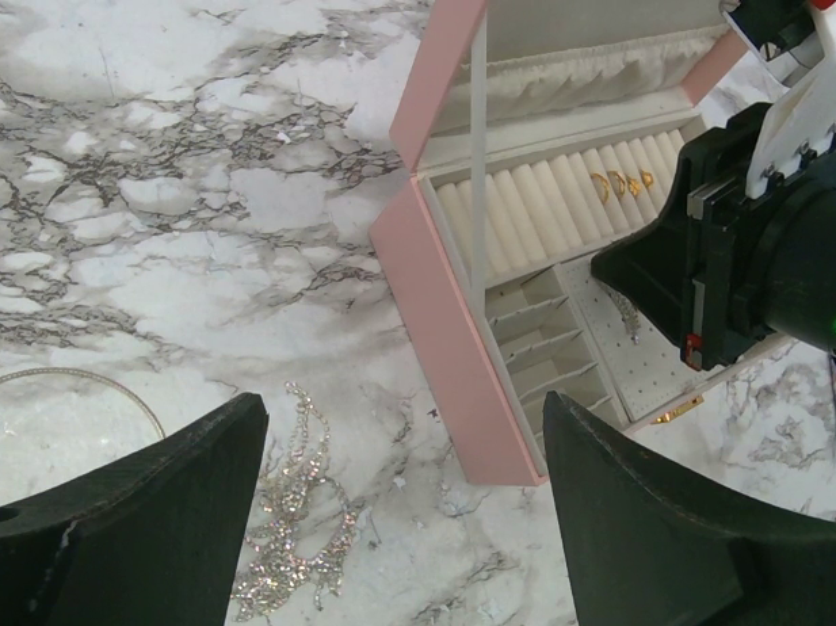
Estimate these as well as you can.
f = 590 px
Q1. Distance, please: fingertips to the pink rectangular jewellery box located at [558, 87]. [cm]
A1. 23.5 centimetres.

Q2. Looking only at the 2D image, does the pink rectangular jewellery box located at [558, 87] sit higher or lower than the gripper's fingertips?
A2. Higher.

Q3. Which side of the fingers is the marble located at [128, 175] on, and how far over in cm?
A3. 16.0 centimetres left.

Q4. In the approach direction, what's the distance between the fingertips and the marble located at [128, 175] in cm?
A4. 19.5 centimetres.

